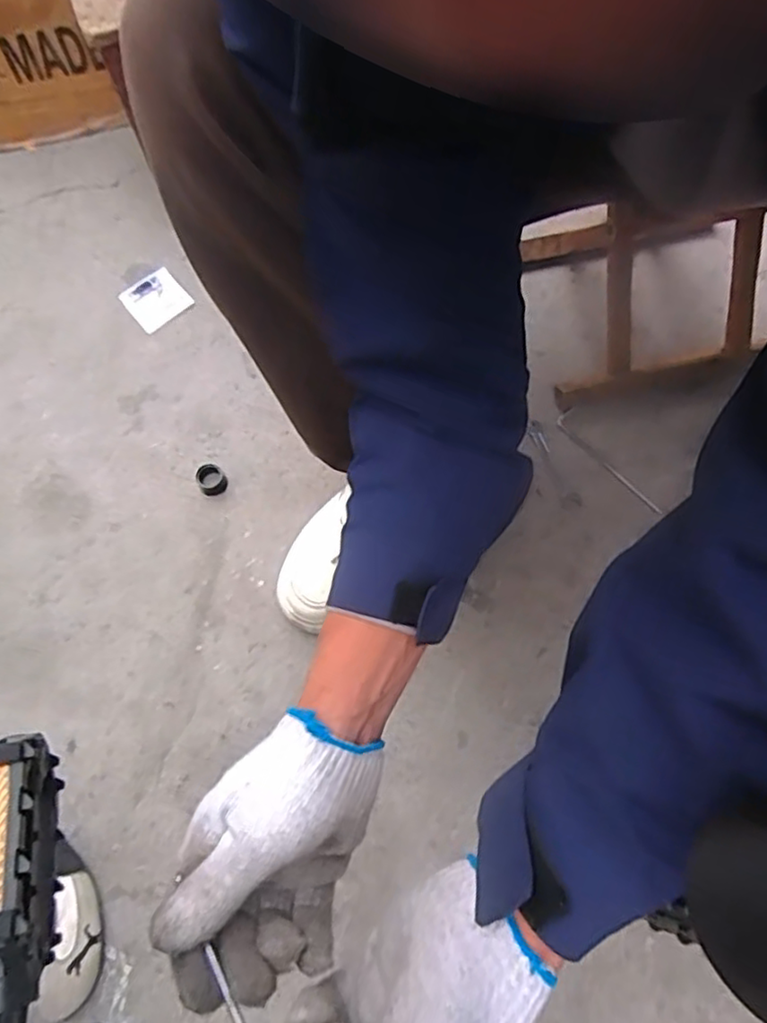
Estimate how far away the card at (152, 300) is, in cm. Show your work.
Edge pixels: (131, 316), (179, 283)
Actual size ≈ 7.6 cm
Size in pixels = √((179 − 131)² + (316 − 283)²) = 58 px
Focal length ≈ 640 px
Distance from the camera = focal length × actual size ÷ size in pixels = 640 × 7.6 ÷ 58 = 83.9 cm
